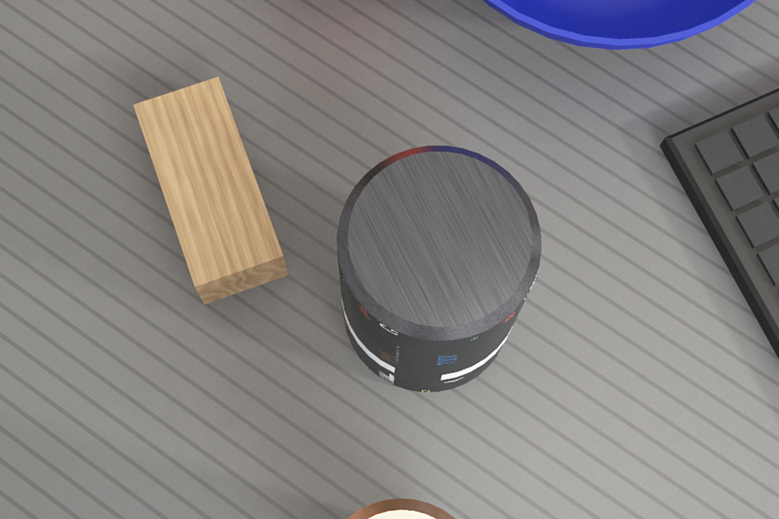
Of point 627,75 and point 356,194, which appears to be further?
point 627,75

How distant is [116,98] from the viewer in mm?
556

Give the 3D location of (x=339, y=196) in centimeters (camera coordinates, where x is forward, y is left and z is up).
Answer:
(54.3, 2.3, 2.9)

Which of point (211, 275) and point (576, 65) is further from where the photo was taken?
point (576, 65)

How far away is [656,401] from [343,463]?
0.139 m

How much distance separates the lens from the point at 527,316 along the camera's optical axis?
0.528 metres

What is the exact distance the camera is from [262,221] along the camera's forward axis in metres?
0.508

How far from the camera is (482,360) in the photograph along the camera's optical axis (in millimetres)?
479

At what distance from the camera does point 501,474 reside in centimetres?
50.8

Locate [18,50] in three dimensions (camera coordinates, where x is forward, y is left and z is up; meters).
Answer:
(0.562, 0.177, 0.099)

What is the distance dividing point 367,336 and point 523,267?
0.073m

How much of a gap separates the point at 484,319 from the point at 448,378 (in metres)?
0.077

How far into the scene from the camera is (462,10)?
0.571 metres

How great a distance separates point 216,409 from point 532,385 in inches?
5.46

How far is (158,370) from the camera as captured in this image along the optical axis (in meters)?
0.519

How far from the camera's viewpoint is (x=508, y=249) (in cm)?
42.2
